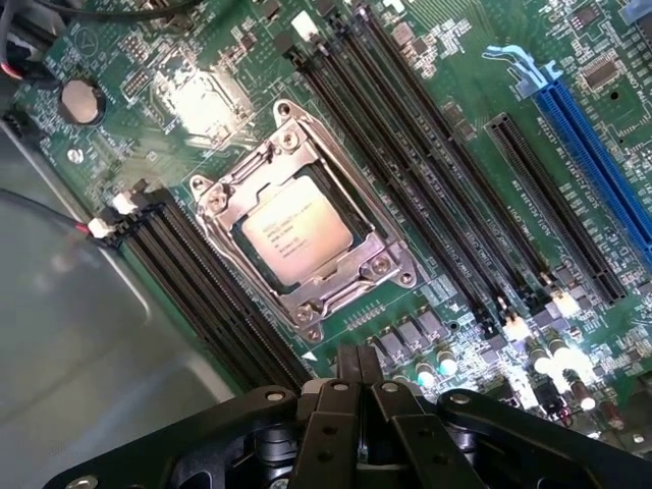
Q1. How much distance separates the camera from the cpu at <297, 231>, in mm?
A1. 186mm

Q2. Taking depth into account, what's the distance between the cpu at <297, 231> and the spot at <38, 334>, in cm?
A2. 11.5cm

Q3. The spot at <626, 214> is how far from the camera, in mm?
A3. 153mm

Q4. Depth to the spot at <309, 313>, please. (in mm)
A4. 198mm

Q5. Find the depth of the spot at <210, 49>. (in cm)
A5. 18.0cm

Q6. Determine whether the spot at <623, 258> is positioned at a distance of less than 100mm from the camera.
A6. no

